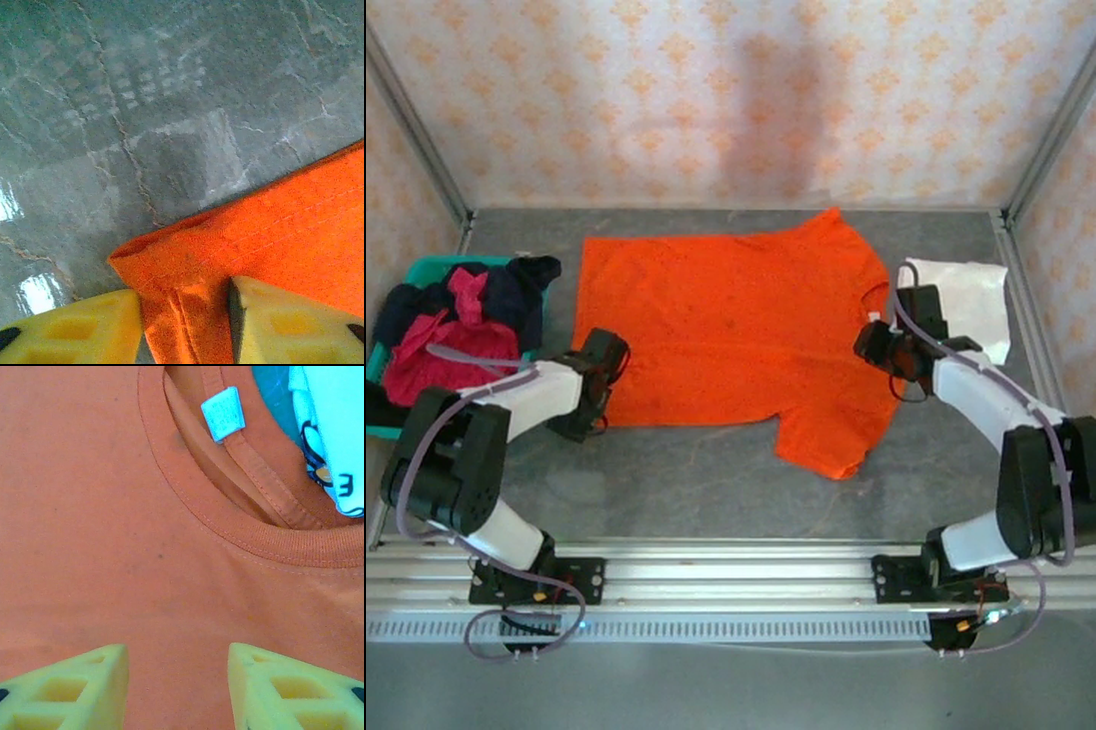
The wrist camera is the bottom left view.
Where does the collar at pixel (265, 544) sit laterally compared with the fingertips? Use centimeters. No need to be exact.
Right 5 centimeters
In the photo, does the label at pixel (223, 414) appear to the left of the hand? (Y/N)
N
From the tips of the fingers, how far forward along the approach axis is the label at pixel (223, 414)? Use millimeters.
About 110 millimeters
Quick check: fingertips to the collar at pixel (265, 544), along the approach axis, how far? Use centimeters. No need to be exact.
About 7 centimeters
